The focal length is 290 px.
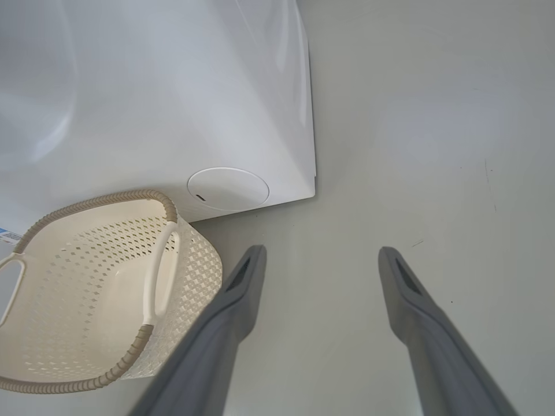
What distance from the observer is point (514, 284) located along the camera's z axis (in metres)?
0.270

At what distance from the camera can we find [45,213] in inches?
17.53

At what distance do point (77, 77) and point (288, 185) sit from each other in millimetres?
237

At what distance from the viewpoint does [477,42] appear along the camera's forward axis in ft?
1.400

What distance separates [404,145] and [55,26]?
1.313 feet

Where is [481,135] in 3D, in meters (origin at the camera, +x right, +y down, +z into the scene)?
(0.284, -0.102, 0.357)

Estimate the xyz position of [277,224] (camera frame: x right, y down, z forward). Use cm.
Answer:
(0.2, 2.5, 43.1)

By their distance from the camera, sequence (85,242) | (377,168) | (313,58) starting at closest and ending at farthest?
(377,168), (85,242), (313,58)

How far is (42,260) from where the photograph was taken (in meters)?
0.447

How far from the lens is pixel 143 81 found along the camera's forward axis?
0.798 ft

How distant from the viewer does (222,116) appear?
0.275m

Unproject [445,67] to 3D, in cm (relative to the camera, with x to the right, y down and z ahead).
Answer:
(27.9, -23.4, 43.1)

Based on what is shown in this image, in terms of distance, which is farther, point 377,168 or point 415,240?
point 377,168

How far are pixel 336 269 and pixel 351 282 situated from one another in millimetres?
26

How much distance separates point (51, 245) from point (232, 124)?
0.363 m

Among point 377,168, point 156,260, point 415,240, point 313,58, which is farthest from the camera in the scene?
point 313,58

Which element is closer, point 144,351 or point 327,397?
point 144,351

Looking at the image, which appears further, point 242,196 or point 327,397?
point 242,196

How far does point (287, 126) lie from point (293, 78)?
4.51 inches

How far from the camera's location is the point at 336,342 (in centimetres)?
32.3

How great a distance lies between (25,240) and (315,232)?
411 millimetres

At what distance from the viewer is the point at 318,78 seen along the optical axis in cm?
53.8

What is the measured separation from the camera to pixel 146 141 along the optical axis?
0.307 metres
